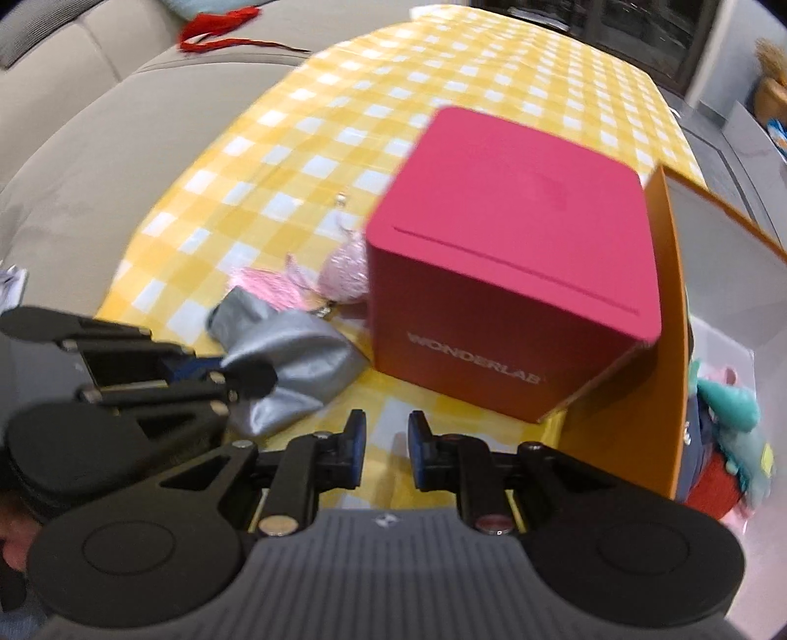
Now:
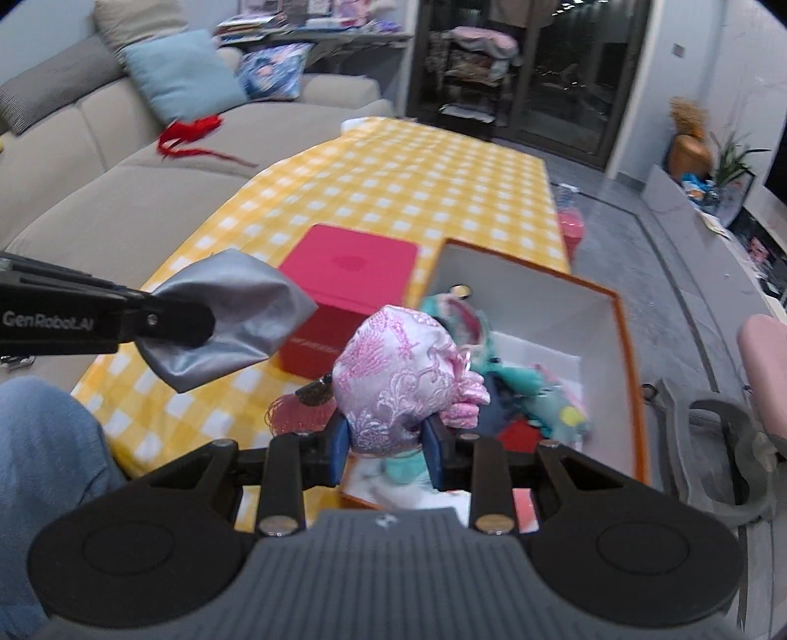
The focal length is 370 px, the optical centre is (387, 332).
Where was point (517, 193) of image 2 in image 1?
[643, 108]
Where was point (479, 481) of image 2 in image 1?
on the gripper
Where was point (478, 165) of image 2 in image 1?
[589, 67]
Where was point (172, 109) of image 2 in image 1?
[197, 5]
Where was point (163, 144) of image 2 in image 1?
[187, 40]
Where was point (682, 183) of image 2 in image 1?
[768, 129]
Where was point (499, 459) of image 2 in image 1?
on the gripper
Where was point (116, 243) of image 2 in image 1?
[119, 162]
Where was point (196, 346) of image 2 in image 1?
moved
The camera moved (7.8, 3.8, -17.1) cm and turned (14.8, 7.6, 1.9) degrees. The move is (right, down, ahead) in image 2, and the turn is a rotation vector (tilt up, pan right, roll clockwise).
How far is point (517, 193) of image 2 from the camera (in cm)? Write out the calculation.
In image 1: (643, 108)
Lens distortion: too large to triangulate
Estimated depth: about 75.3 cm
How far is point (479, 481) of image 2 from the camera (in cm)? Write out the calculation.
In image 1: it moves with the camera, so can't triangulate
Estimated depth: about 7.8 cm
